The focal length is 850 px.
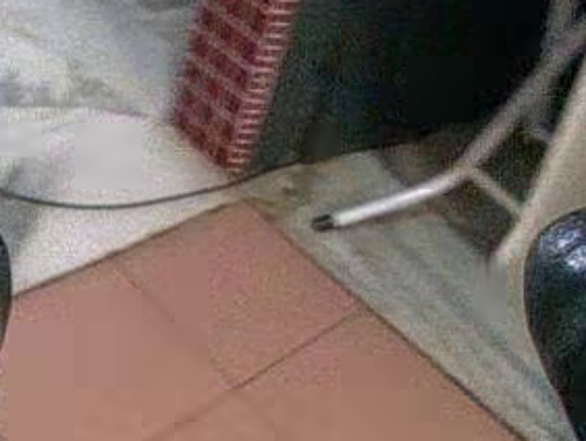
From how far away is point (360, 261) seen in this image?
3.870 feet

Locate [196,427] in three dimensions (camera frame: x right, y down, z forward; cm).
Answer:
(-10.6, 22.4, 91.2)

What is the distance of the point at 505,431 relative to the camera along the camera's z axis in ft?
3.42

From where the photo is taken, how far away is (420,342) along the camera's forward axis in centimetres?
110.4

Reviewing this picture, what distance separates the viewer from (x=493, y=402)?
3.500 feet

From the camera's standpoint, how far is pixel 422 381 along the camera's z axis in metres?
1.06

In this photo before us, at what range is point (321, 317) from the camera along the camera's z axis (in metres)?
1.08

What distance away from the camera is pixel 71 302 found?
966mm

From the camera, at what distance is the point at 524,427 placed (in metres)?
1.05

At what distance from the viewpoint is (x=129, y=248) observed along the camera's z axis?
105.3 centimetres

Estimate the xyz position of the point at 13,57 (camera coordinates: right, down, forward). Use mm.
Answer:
(-431, -251, 1270)

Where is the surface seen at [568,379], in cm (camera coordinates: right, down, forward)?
(2.9, 1.7, 9.4)
